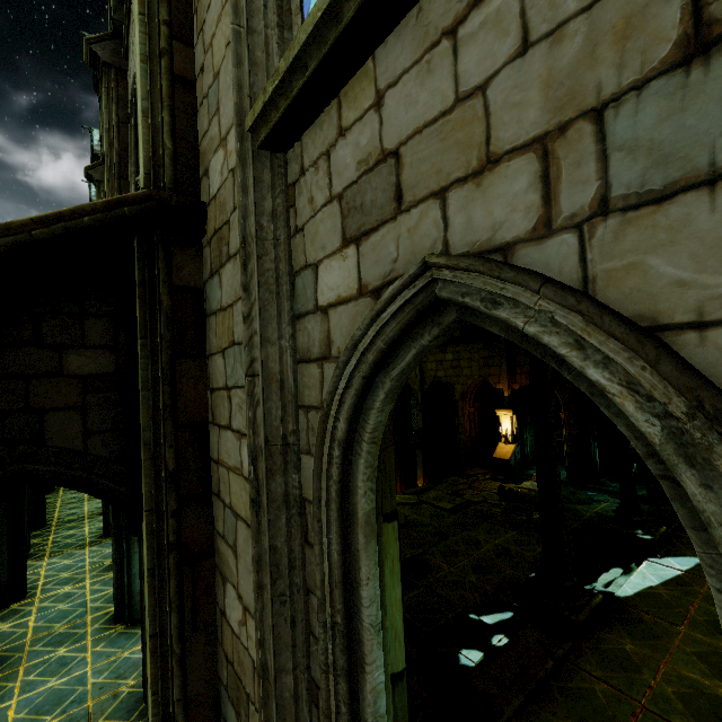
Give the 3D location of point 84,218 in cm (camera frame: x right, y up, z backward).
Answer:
(-223, 115, -290)

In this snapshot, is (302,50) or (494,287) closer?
(494,287)

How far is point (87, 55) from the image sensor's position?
8500 millimetres

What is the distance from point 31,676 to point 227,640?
6.73 m

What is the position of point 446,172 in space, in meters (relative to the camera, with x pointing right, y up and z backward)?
(0.39, 0.86, -1.65)

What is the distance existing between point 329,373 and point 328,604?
1.61 metres

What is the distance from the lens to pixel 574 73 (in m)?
1.21

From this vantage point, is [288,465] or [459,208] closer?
[459,208]

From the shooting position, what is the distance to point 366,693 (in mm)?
2447

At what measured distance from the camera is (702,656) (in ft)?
18.8

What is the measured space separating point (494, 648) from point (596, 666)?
2013 mm

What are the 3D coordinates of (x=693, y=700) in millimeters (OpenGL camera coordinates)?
(4602, -4695, -5000)

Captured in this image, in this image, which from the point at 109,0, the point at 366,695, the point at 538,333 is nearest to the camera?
the point at 538,333

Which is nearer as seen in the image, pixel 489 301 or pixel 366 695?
pixel 489 301

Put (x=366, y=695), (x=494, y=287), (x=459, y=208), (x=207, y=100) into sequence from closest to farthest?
1. (x=494, y=287)
2. (x=459, y=208)
3. (x=366, y=695)
4. (x=207, y=100)

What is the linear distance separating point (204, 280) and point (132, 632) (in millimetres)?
8418

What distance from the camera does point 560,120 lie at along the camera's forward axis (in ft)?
4.14

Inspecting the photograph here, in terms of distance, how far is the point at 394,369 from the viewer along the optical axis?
2.16 meters

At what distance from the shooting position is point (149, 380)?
3443 millimetres

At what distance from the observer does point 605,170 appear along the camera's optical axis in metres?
1.15

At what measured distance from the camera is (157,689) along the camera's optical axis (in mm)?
3357

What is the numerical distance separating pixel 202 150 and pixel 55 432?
3.00 m

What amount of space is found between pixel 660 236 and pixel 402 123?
136 centimetres
